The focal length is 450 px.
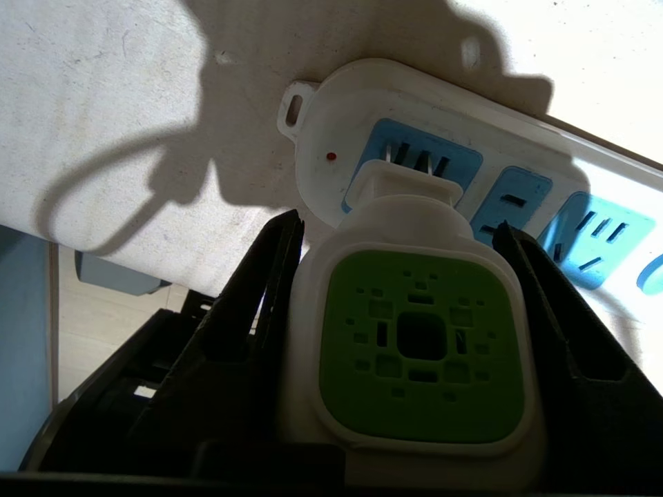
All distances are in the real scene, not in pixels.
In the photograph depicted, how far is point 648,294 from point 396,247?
0.142 meters

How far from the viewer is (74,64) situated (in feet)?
0.515

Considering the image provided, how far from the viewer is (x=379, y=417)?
7.1cm

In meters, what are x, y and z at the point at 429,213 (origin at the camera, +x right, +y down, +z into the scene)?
(0.022, -0.008, 0.100)

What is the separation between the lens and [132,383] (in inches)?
17.89

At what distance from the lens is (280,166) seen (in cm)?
17.7

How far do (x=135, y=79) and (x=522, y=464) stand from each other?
0.162 meters

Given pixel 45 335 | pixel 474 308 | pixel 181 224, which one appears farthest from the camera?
pixel 45 335

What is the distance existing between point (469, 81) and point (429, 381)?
113 millimetres

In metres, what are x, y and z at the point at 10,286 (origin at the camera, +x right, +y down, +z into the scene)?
(-0.747, 0.088, 1.090)

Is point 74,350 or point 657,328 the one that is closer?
point 657,328

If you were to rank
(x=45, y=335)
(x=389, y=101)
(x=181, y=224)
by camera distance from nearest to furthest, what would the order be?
1. (x=389, y=101)
2. (x=181, y=224)
3. (x=45, y=335)

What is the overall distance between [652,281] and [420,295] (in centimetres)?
13.7

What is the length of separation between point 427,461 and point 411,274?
1.31 inches

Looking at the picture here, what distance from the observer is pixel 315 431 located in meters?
0.071

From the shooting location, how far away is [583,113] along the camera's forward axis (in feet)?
0.503

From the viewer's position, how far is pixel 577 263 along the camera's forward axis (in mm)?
165

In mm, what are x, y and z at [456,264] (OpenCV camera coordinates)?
(25, 3, 88)

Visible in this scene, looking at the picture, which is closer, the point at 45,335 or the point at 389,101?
the point at 389,101

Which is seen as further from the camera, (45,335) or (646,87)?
(45,335)

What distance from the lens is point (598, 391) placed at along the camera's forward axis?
7.0cm

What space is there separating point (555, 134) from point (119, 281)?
0.952 metres

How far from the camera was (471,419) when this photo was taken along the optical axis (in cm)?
7.2
